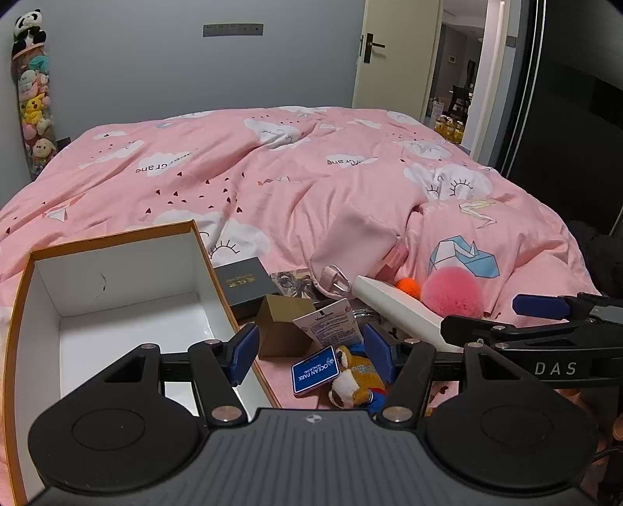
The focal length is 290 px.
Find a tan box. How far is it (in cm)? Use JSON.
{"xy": [280, 323], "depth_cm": 29.4}
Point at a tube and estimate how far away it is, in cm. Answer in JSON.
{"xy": [331, 327], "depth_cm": 30.0}
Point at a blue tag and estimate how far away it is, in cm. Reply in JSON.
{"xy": [315, 371], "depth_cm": 29.7}
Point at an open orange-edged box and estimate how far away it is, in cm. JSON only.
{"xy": [117, 296], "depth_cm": 31.5}
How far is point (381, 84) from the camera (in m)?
2.03
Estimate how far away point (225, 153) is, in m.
0.67
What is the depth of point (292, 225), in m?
0.49
